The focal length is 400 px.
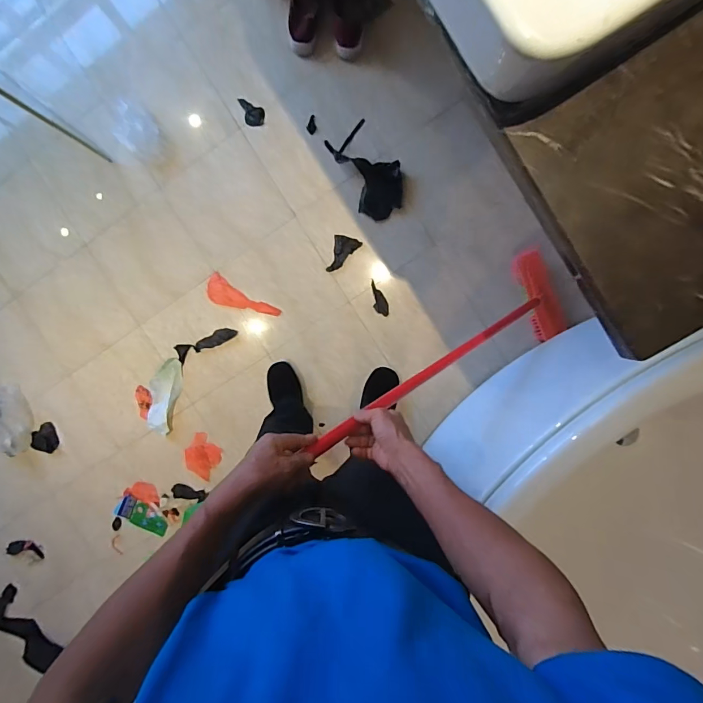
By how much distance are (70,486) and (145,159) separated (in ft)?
3.39

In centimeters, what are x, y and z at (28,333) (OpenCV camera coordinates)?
(-100.3, -5.3, 118.0)

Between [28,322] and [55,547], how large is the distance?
0.73 m

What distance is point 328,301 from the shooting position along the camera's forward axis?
117.6 centimetres

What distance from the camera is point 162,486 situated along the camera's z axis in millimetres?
1226

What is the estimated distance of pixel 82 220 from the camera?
120.6 cm

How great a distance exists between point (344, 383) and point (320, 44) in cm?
89.3

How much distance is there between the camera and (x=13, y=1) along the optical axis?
3.421ft

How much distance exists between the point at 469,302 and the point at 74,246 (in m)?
1.20

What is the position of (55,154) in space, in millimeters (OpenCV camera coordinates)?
(-838, -555, 1102)

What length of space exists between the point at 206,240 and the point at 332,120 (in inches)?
18.87

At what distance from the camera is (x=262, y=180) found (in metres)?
1.13

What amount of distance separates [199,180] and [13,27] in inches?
24.74

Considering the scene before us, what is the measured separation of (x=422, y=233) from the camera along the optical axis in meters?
1.16

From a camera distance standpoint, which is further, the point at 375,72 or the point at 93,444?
the point at 93,444

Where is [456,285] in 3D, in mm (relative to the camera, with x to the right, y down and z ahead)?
(297, -186, 1174)

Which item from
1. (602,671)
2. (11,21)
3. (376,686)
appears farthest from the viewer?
(11,21)

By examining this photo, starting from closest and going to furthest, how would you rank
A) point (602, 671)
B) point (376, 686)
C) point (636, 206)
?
point (376, 686) → point (602, 671) → point (636, 206)

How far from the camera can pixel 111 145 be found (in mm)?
1103

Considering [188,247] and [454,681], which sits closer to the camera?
[454,681]

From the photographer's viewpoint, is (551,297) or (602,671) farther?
(551,297)

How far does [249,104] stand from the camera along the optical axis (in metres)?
1.10

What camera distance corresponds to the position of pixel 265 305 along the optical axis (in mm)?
1189
